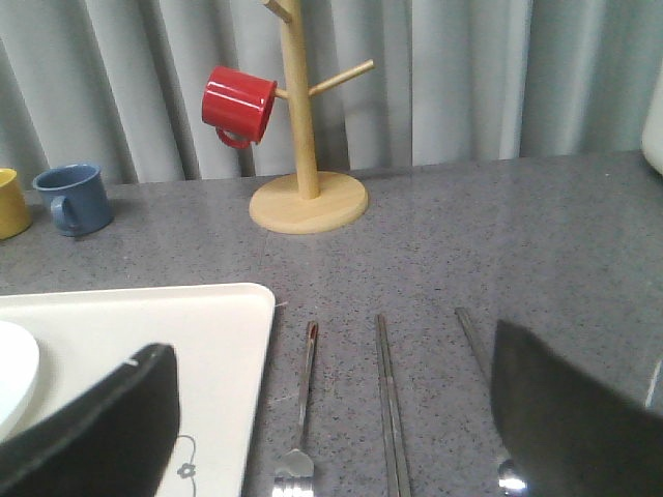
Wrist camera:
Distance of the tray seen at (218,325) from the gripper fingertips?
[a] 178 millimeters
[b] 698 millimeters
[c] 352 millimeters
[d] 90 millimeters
[c]
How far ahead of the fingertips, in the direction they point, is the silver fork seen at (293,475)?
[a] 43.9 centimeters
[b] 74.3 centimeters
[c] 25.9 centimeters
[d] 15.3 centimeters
[d]
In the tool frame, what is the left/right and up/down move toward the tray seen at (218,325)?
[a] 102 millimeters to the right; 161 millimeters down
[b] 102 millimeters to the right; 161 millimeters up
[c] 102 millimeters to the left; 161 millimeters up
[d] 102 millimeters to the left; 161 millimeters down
[d]
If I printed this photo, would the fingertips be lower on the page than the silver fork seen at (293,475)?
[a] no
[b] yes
[a]
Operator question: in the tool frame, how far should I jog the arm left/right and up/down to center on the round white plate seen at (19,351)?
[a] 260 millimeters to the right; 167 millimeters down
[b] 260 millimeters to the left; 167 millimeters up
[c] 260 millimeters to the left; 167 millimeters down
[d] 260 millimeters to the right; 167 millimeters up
[c]
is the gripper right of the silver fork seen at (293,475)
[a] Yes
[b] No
[a]
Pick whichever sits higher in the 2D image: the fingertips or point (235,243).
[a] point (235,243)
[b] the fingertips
[a]
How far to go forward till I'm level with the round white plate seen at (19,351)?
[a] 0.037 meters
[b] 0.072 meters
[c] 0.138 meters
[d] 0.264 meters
[d]
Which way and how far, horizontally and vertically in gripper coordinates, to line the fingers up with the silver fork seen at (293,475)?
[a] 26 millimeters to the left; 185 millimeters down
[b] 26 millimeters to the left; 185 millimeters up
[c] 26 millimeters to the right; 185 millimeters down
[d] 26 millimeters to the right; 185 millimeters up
[a]
